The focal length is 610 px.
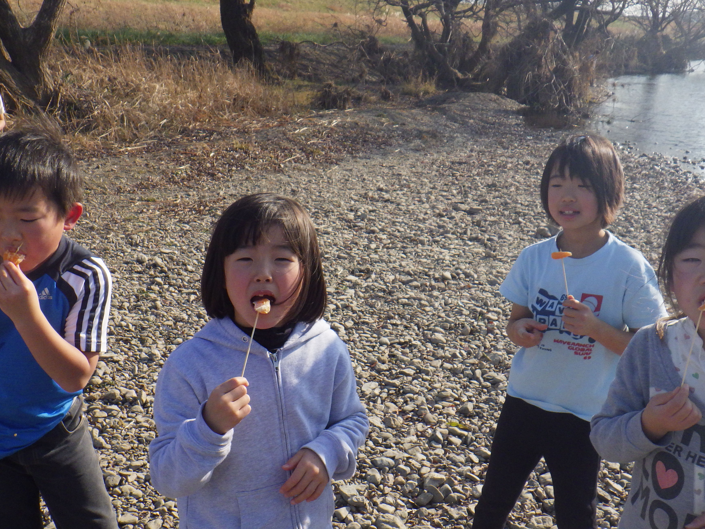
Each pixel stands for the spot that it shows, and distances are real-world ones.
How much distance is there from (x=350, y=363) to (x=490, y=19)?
2004 cm

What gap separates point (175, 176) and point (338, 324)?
15.2 feet

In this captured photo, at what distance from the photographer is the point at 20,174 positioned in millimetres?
1864

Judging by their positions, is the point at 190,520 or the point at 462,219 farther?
the point at 462,219

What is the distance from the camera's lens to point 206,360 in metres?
1.71

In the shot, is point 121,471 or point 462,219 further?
point 462,219

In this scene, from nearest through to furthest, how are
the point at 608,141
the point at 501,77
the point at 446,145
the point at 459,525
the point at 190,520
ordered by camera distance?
1. the point at 190,520
2. the point at 608,141
3. the point at 459,525
4. the point at 446,145
5. the point at 501,77

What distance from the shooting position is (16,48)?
32.2 ft

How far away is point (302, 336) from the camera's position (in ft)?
5.91

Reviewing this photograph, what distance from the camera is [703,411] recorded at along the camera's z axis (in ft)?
5.29

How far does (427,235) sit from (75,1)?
24.2 m

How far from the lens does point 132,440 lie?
3458mm

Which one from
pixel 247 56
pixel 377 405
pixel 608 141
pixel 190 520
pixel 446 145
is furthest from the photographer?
pixel 247 56

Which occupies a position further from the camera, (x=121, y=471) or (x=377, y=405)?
(x=377, y=405)

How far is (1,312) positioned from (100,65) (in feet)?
33.7

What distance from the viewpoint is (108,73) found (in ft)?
35.0

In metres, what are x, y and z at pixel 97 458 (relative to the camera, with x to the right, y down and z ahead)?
(-0.91, 0.69, 2.21)

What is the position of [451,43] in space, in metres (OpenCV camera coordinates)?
(3.22, -7.22, 20.02)

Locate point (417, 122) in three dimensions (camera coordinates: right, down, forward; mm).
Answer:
(1472, -3234, 13972)

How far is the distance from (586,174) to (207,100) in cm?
1045

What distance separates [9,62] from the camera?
32.1 feet

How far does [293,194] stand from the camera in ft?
27.9

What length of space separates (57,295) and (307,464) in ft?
3.18
